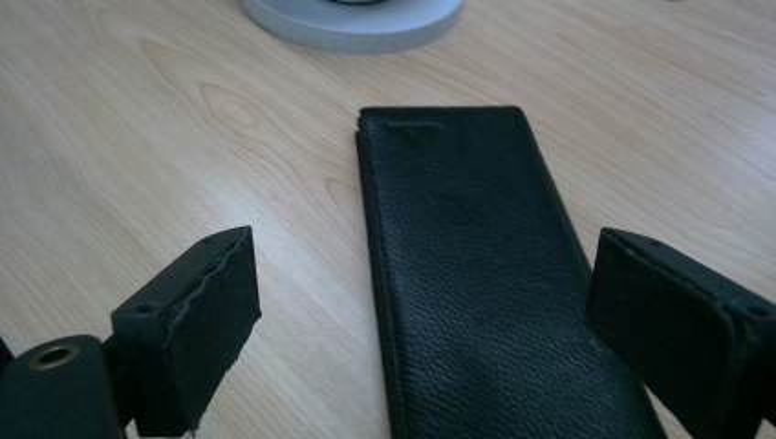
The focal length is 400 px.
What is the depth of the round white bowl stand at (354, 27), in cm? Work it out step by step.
Actual span ≈ 12.8 cm
Endpoints: (260, 27), (451, 27)
Span in pixels = 451 - 260 = 191 px
Depth = focal length × actual span / span in pixels = 400 × 12.8 / 191 = 26.8 cm
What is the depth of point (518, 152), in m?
0.20
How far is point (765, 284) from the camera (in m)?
0.19
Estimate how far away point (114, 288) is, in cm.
15.5
